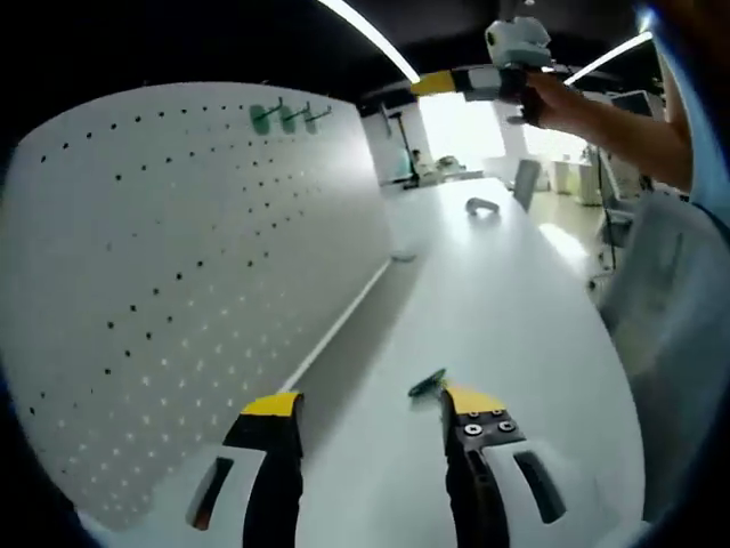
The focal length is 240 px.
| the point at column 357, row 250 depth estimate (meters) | 0.428 |
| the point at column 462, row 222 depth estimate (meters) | 0.705 |
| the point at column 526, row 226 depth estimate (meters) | 0.545 |
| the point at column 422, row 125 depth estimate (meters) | 4.405 |
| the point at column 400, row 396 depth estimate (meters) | 0.222 |
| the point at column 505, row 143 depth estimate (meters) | 4.066 |
